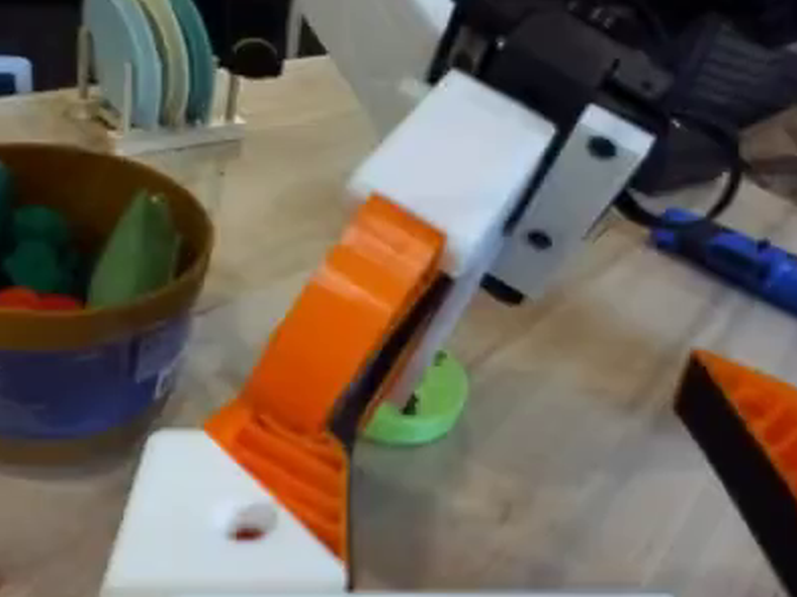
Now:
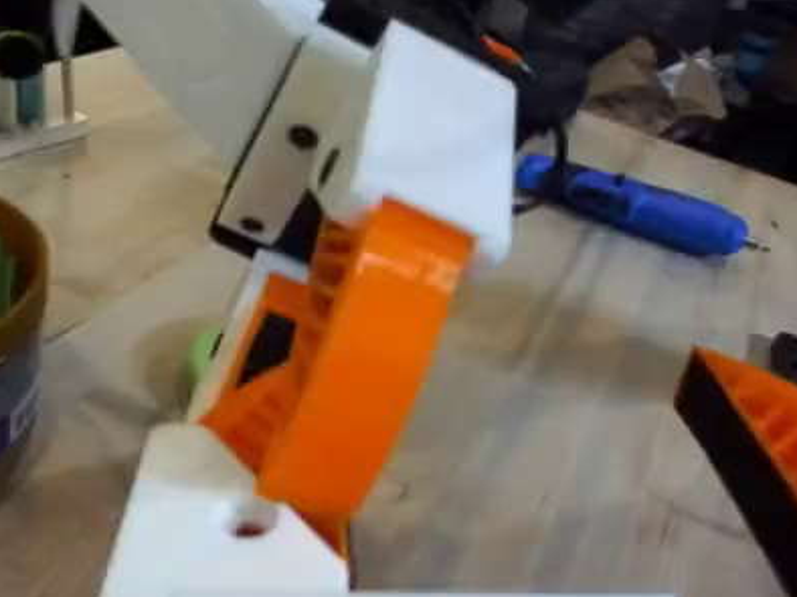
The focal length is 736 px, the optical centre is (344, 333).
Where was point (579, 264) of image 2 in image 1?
[708, 326]
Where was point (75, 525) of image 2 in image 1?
hidden
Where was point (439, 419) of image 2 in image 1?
[548, 452]
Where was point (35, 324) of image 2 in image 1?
[192, 298]
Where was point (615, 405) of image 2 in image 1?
hidden
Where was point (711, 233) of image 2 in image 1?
out of view
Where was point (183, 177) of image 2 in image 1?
[325, 187]
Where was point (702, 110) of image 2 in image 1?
out of view
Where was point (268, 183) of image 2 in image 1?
hidden
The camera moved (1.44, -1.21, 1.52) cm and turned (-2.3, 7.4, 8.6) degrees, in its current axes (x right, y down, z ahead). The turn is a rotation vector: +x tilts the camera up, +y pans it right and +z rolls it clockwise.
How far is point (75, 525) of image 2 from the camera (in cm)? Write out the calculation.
Match in image 1: hidden, so can't triangulate
Depth: about 31.9 cm
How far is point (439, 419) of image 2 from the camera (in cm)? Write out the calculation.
Match in image 1: (548, 452)
Lens distortion: small
With the camera's turn undone = (548, 452) rotated by (2.3, -7.4, -8.6) degrees = (461, 395)
Disparity in y = 395 - 419 = -24 px
Pixels from centre = 395 - 333 = 62 px
Depth = (focal length * move down - pixels from centre * move ahead) / disparity = (736 * (-1.21) - 62 * 1.52) / (-24) = (-890.56 - 94.24) / (-24) = -984.8 / (-24) = 41.0 cm
